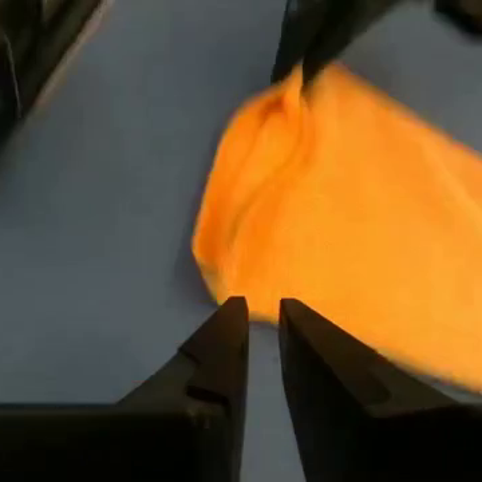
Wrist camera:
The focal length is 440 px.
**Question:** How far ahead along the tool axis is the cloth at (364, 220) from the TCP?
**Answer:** around 12.7 centimeters

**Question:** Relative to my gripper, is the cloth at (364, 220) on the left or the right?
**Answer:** right

